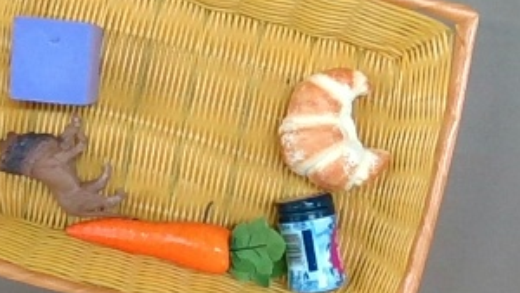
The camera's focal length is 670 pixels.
Let's figure out how wide the can near 309,221 is. [cm]

4.2 centimetres

The can near 309,221 — real length in cm?

Estimated 7.5 centimetres.

Checking: how far is the yellow tray near 215,26 from my camera right now in cm?

That's 55.7 centimetres.

